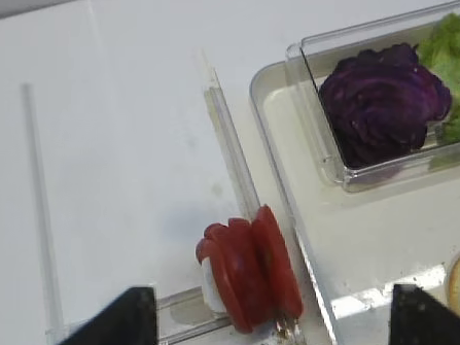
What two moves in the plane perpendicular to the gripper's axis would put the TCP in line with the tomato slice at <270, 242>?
right 1 millimetre, then down 78 millimetres
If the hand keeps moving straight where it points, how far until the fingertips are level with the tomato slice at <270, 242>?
204 millimetres
